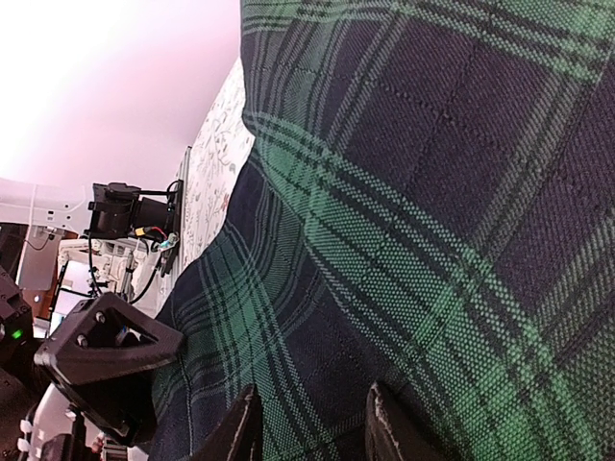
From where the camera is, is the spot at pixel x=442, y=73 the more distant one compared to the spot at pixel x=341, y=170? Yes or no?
No.
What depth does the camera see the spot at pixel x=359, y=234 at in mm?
It's 95 mm away.
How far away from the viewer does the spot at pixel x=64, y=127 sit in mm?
Somewhere near 543 mm.
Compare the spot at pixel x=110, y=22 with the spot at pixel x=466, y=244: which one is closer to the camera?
The spot at pixel x=466, y=244.
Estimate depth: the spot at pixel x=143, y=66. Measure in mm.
Roughly 528 mm.
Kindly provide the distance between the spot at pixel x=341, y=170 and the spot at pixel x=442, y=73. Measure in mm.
~42 mm
